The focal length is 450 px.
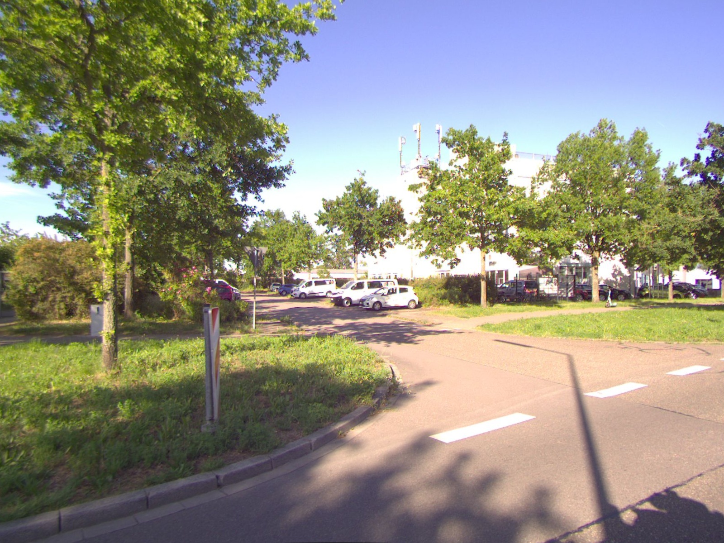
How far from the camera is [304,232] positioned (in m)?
50.9

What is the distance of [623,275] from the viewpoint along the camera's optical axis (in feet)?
162

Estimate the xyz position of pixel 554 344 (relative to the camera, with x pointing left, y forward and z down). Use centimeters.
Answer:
(-491, 1166, 179)

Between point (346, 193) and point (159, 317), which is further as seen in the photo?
point (346, 193)

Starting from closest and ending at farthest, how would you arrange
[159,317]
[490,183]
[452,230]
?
[159,317], [452,230], [490,183]

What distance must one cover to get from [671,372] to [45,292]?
1663 cm

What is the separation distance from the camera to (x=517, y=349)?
10.5 m

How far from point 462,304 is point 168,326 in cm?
1817

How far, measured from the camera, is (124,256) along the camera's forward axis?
47.2ft

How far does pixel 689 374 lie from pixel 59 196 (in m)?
22.8

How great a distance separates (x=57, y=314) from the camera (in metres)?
14.3

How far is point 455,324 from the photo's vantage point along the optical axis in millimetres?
18137

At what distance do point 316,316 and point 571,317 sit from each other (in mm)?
10734

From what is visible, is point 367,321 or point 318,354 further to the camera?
point 367,321

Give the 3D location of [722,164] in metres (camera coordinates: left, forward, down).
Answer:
(-15.63, 20.17, -4.45)

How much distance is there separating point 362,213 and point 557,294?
16.3 m

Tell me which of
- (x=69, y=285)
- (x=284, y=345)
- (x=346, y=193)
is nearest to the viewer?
(x=284, y=345)

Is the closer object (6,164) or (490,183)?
(6,164)

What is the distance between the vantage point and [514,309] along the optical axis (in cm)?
2307

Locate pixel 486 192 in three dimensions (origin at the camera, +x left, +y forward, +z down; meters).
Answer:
(-5.90, 21.50, -3.63)

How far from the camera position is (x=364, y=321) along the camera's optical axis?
61.7ft

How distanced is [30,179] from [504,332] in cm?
1647

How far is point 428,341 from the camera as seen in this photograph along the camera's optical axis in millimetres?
12078
